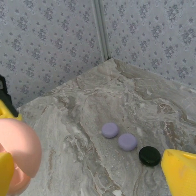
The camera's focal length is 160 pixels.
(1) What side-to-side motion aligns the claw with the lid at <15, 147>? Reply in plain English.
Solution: That's 43 mm to the left.
